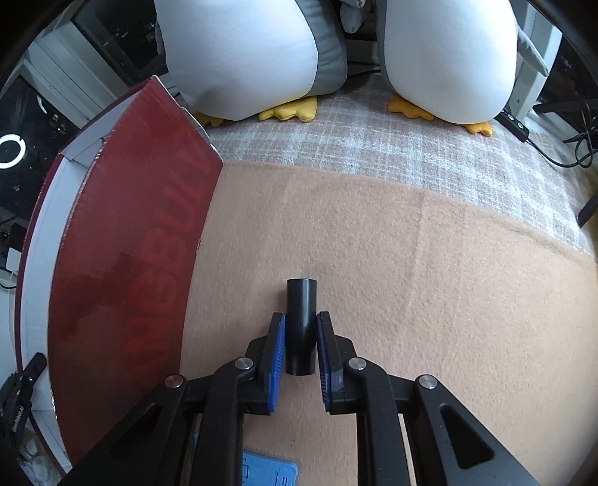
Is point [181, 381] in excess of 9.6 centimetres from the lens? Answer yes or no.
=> No.
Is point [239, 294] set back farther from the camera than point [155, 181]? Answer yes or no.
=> Yes.
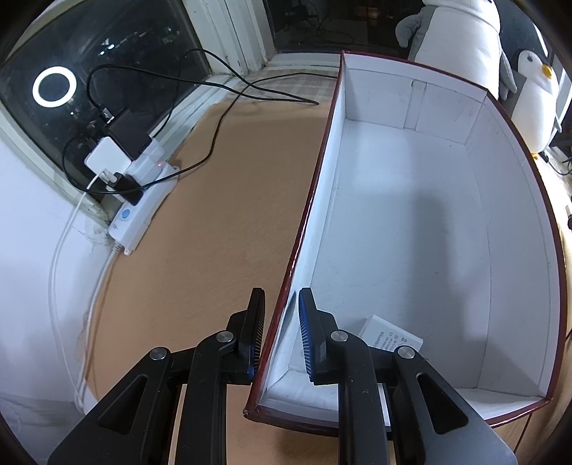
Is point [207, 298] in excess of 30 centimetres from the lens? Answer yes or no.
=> No.
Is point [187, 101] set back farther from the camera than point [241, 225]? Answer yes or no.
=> Yes.
